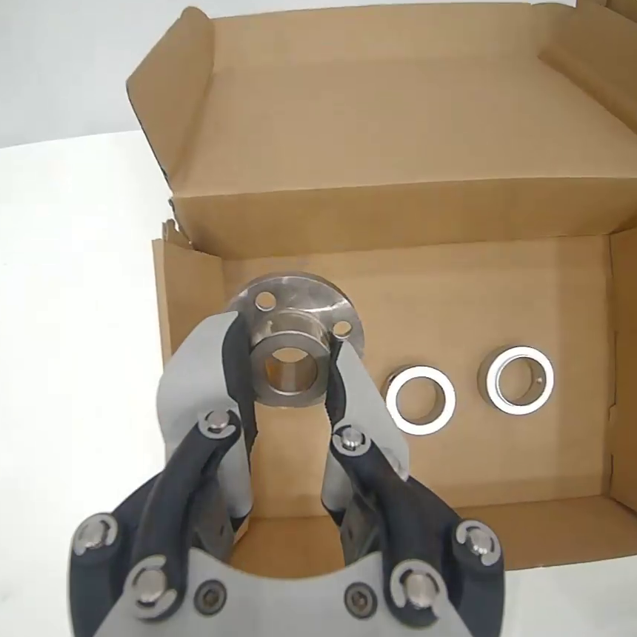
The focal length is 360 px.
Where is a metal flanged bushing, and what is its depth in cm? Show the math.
Position in the image: (538, 391)
Edges: (478, 380), (554, 380)
Span in pixels = 554 - 478 = 76 px
Physical span: about 5.4 cm
Depth = focal length * physical span / span in pixels = 360 * 5.4 / 76 = 25.6 cm
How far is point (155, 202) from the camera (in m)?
0.27
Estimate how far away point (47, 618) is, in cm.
29.5
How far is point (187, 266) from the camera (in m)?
0.22
